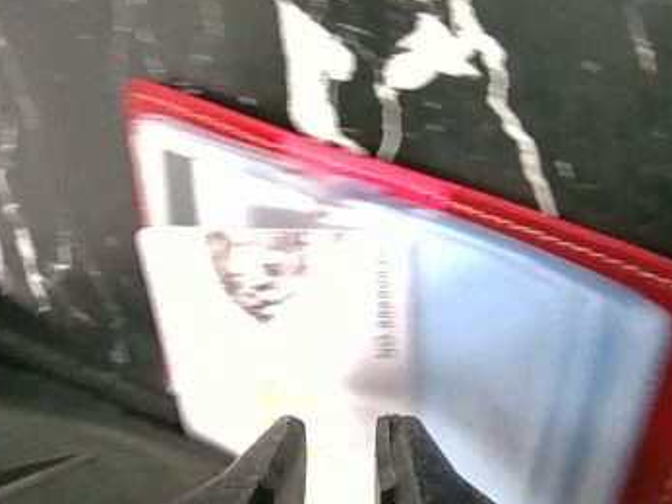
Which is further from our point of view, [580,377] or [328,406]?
[328,406]

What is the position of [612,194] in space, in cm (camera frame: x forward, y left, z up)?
(12.3, -4.5, 0.9)

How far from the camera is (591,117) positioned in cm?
12.1

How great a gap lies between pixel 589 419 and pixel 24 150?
220mm

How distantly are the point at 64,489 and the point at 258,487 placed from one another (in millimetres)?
95

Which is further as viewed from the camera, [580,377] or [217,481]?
[580,377]

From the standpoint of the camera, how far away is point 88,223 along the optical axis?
259mm

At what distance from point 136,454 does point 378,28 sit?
105mm

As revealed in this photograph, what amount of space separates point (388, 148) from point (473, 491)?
78 mm

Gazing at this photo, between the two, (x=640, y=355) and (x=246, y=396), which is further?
(x=246, y=396)

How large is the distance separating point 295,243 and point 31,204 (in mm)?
162

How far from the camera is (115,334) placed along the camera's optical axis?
0.900ft

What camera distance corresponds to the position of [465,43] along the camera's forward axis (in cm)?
13.4

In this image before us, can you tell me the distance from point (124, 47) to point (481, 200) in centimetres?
11.4

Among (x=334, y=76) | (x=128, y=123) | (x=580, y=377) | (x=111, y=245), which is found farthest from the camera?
(x=111, y=245)

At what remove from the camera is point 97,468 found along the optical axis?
17.2 cm

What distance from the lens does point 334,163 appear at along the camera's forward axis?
0.16 meters

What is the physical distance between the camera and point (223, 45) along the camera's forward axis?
0.18m

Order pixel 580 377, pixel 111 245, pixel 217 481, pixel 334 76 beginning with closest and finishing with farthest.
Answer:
pixel 217 481 < pixel 580 377 < pixel 334 76 < pixel 111 245

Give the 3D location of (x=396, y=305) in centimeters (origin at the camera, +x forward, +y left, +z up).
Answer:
(15.1, -1.2, -1.1)

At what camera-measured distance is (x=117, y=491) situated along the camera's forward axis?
0.17m

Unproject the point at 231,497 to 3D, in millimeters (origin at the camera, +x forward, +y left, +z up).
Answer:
(95, 13, -31)

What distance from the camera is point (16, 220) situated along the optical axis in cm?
30.0
